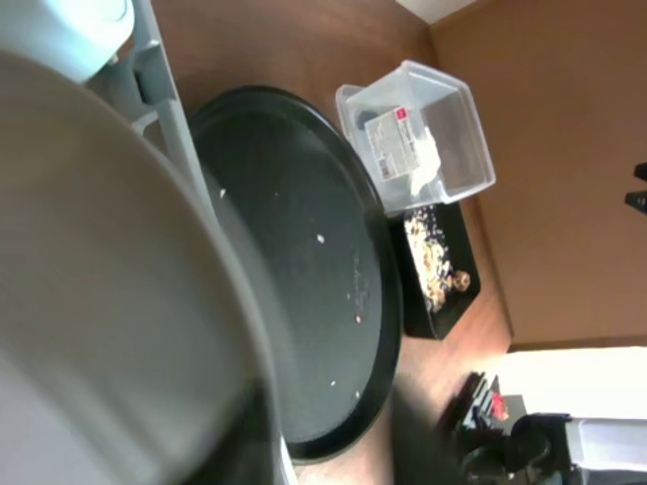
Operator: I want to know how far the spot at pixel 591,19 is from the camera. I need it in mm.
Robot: I'd say 900 mm.
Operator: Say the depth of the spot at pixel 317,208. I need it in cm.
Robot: Around 49.2 cm.
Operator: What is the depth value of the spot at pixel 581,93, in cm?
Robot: Approximately 92.8 cm.
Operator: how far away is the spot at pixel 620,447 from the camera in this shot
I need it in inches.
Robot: 19.6 in from the camera.
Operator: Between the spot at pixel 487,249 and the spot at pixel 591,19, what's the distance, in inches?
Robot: About 21.0 in apart.
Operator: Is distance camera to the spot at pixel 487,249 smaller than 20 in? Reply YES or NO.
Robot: NO
